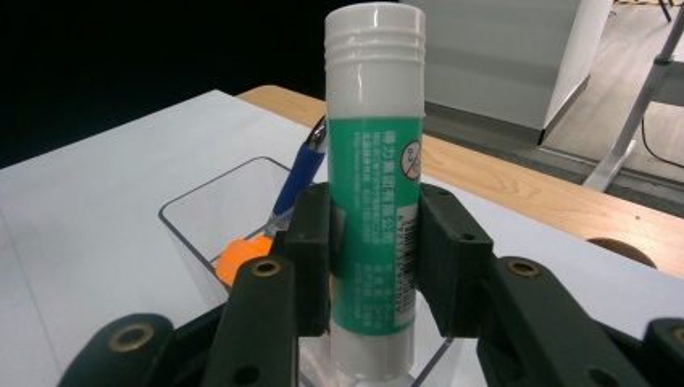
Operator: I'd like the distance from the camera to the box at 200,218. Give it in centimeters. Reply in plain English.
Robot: The distance from the camera to the box at 200,218 is 17.4 centimeters.
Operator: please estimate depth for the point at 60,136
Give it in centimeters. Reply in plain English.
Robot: From where the picture was taken, the point at 60,136 is about 78.0 centimeters away.
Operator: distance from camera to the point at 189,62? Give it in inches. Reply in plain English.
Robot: In camera coordinates, the point at 189,62 has a depth of 37.7 inches.
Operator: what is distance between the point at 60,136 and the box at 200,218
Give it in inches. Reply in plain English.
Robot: Going straight from the point at 60,136 to the box at 200,218 covers 32.9 inches.
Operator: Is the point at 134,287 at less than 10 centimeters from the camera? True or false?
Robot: false
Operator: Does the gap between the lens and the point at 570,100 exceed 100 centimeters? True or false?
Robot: true
